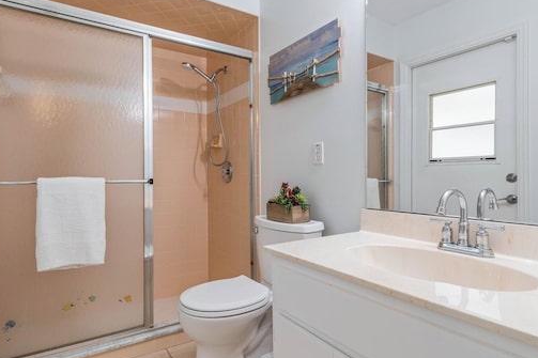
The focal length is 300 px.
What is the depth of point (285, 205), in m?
1.54
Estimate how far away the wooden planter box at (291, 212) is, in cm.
152.0
